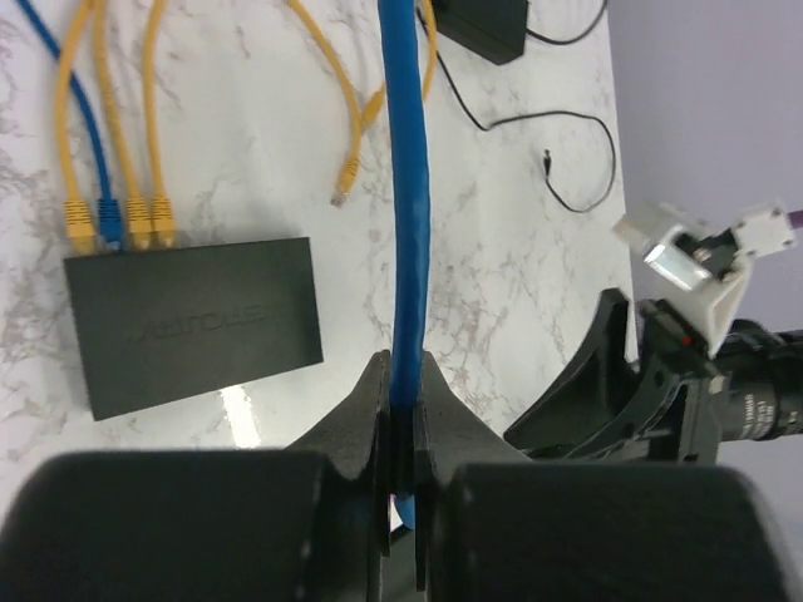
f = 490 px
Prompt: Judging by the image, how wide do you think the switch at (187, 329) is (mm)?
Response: roughly 99 mm

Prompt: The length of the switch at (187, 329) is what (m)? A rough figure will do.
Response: That's around 0.16 m.

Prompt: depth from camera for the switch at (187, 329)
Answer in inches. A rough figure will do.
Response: Approximately 13 in.

